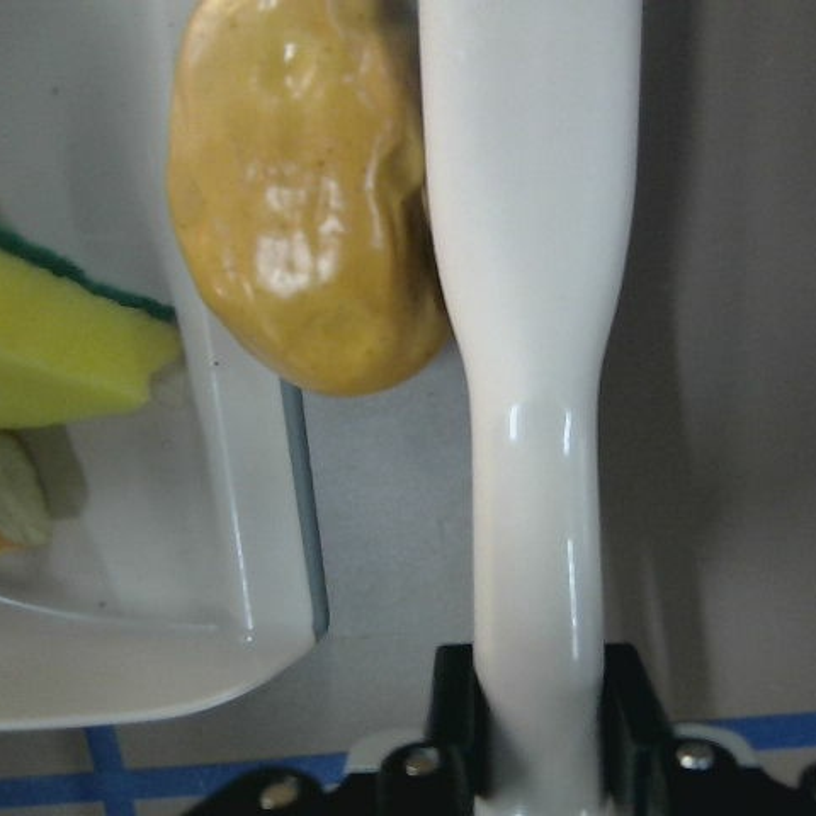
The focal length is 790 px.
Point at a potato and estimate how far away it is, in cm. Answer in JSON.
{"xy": [294, 140], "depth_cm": 14.7}
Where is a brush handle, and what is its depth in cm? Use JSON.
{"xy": [529, 80], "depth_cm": 14.0}
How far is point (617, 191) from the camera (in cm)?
14.7
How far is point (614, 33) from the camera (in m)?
0.144
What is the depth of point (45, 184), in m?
0.207
